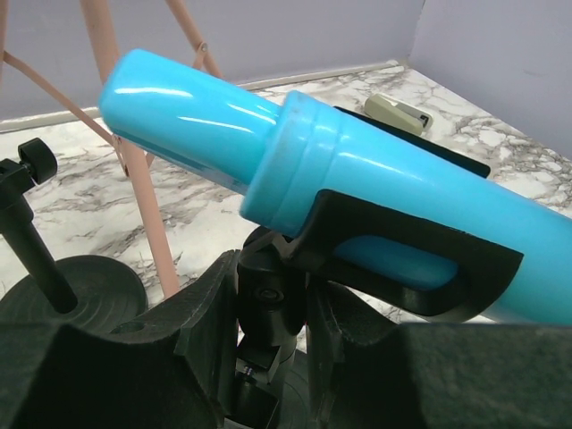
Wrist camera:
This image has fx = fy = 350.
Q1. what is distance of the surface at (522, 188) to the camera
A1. Estimated at 47.8 centimeters.

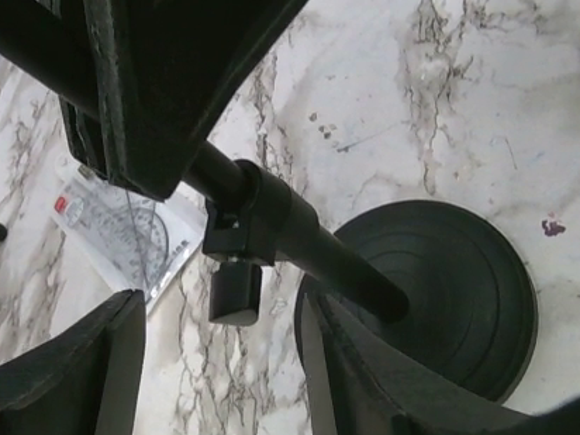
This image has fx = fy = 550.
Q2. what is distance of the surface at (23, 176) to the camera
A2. Estimated at 50.7 centimeters.

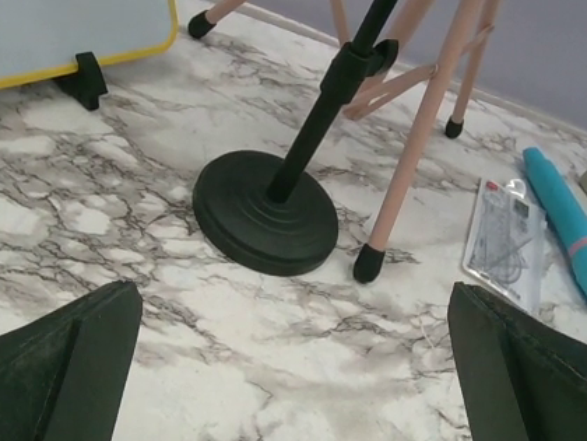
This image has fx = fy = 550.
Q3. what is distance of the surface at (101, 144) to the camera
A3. Estimated at 39.4 centimeters.

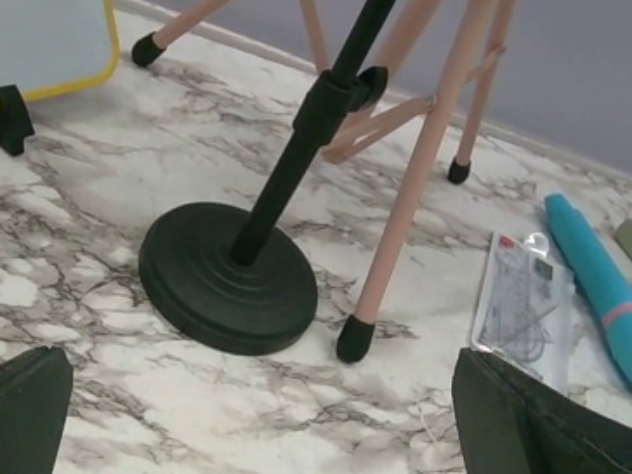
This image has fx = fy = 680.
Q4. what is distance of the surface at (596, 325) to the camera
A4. Estimated at 58.4 centimeters.

